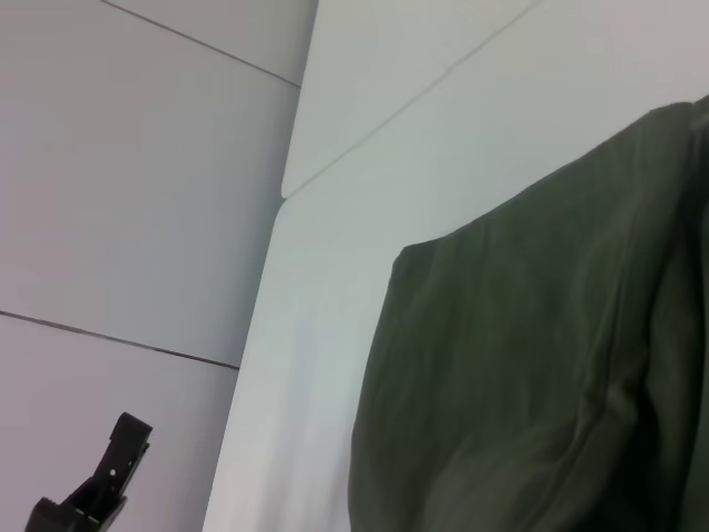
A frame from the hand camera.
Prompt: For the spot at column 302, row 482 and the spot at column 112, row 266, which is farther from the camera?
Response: The spot at column 112, row 266

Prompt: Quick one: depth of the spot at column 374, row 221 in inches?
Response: About 22.3 in

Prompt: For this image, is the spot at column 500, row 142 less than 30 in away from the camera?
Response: Yes

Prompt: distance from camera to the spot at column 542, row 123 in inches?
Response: About 15.2 in

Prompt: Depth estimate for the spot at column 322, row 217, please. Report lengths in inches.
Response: About 26.9 in

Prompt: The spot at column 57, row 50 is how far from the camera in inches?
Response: About 31.2 in

